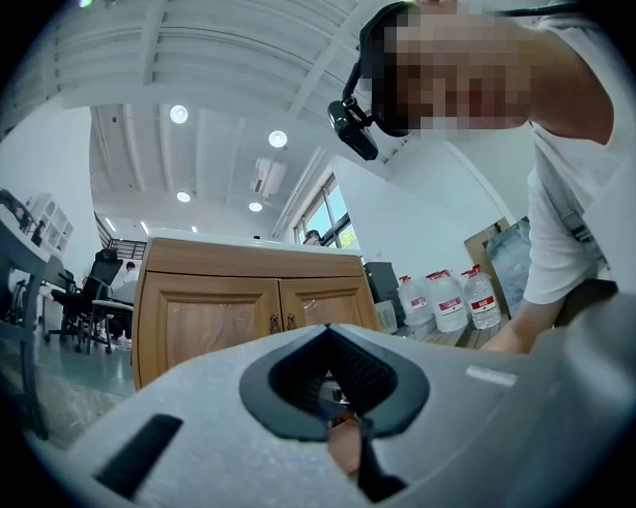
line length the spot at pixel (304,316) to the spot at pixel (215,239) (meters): 0.26
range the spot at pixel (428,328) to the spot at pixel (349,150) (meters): 2.48
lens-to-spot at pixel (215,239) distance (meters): 0.31
